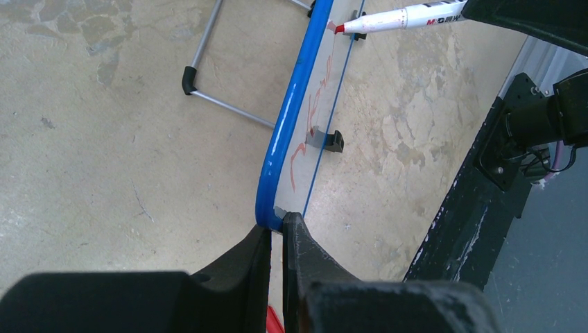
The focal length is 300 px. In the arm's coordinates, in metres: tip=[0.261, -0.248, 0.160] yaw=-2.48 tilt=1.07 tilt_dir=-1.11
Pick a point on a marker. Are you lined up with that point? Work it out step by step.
Marker: pixel (419, 17)
Where the gripper would land if it went straight down: (236, 222)
Gap right in the image ≈ 0.051 m
Gap up in the image ≈ 0.091 m
Image right, in the arm's axes = (cos(yaw), sin(yaw)) = (cos(-2.48), sin(-2.48)) = (-0.789, -0.614)
Image up, in the arm's axes = (-sin(yaw), cos(yaw)) = (0.614, -0.789)
Move = gap right × image right + gap up × image up = 0.051 × (-0.789, -0.614) + 0.091 × (0.614, -0.789) = (0.016, -0.103) m
Target = tip + move = (0.261, -0.248) + (0.016, -0.103) = (0.277, -0.351) m
Length of the move = √(0.016² + (-0.103)²) = 0.104 m
Lined up (within 0.02 m)? 0.104 ≥ 0.02, so no
